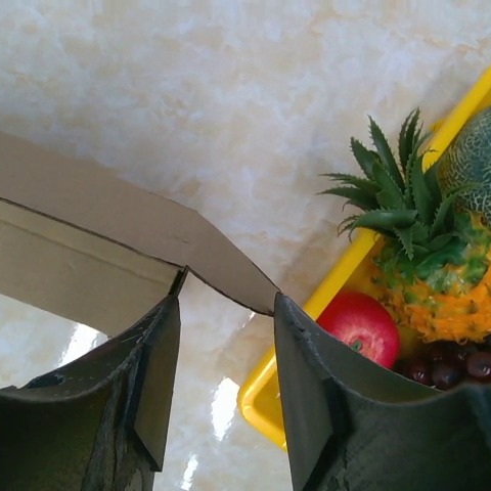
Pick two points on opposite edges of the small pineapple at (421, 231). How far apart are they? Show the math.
Physical size ≈ 16.7 cm
Opposite edges: (370, 149), (486, 335)
Size in pixels = √((486 − 370)² + (335 − 149)²) = 219 px
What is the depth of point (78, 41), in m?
0.35
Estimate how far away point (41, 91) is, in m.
0.34
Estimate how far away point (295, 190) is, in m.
0.37
